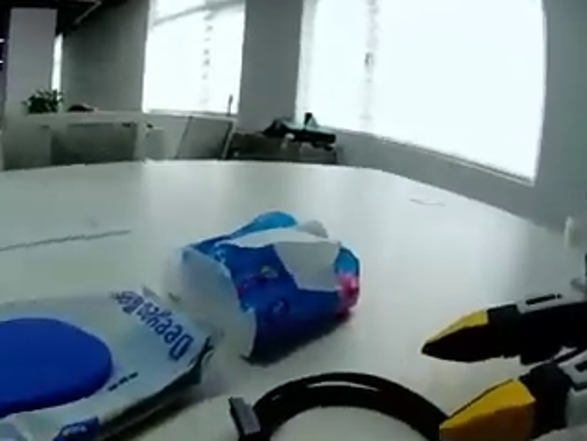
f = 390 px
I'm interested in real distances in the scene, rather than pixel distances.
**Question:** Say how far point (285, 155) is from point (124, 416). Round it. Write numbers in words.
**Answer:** two hundred nineteen centimetres

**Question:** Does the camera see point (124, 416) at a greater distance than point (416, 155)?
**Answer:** no

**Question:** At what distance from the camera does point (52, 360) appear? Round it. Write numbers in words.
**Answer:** seventeen centimetres

